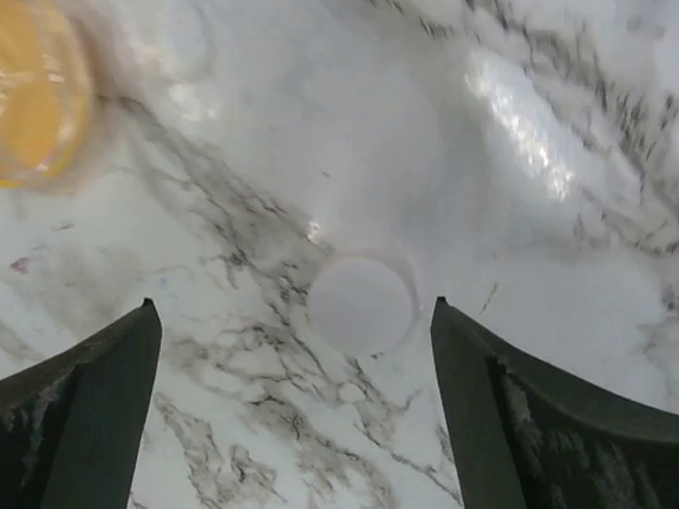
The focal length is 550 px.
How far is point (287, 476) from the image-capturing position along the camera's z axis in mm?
244

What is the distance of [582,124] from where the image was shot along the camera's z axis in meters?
0.179

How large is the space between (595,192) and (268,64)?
0.119 meters

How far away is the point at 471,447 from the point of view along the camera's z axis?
0.114 metres

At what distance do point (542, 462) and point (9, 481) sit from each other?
0.076m

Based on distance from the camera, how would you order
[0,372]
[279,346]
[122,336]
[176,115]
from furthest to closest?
[0,372], [279,346], [176,115], [122,336]

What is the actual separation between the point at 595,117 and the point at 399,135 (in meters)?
0.063

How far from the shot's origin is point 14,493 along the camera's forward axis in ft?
0.247

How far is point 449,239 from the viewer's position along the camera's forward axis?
198 mm

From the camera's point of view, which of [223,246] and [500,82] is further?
[223,246]

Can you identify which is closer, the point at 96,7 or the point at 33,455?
the point at 33,455

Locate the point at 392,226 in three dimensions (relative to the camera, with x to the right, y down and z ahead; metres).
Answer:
(0.019, -0.010, 0.199)

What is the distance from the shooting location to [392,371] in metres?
0.219

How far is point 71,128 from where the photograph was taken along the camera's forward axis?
18.6 cm

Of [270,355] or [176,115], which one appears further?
[270,355]

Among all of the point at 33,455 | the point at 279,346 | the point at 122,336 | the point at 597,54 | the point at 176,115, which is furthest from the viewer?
the point at 279,346

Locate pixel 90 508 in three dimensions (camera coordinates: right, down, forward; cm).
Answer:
(-4.7, 4.8, 10.0)

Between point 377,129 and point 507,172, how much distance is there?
1.84 inches

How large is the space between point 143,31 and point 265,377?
5.56 inches

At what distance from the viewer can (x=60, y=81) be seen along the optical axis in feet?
0.610

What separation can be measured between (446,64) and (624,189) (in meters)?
0.073

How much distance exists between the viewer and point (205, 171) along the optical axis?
0.657ft

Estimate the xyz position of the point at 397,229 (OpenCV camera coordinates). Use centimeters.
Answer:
(2.1, -0.9, 19.9)
